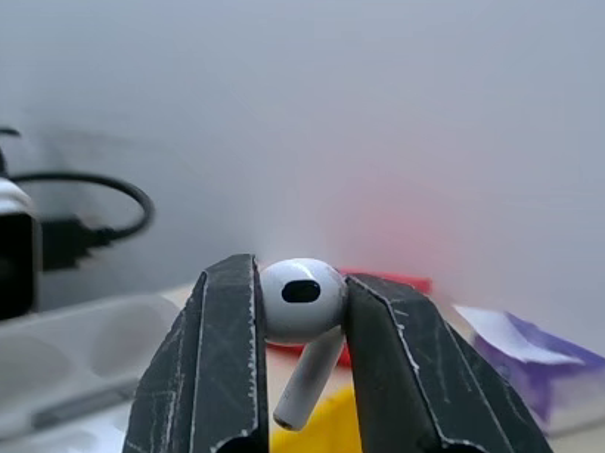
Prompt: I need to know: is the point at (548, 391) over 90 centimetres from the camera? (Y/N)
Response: N.

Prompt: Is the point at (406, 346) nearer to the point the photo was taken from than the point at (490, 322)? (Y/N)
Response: Y.

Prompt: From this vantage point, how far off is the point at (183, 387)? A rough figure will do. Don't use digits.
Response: Six centimetres.

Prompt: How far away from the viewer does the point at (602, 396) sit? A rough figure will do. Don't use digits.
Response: Fifty-seven centimetres.

